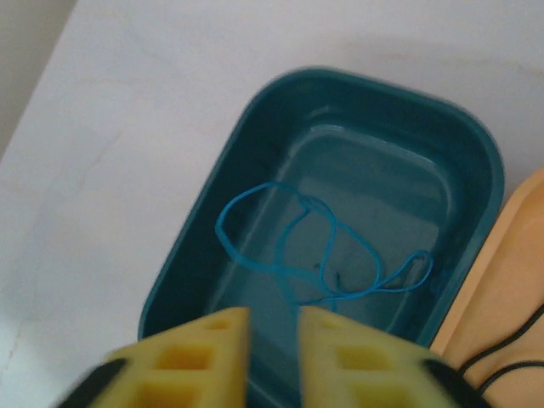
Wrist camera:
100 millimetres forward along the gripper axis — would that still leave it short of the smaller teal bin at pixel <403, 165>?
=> Yes
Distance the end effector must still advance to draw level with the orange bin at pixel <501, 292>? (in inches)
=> 3.5
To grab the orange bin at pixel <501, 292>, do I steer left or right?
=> right
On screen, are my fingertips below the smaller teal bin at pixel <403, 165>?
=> Yes
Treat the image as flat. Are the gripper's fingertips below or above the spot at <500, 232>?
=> Below
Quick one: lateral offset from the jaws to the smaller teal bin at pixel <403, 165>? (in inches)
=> right: 3.7
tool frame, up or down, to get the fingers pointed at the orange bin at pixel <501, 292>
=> down
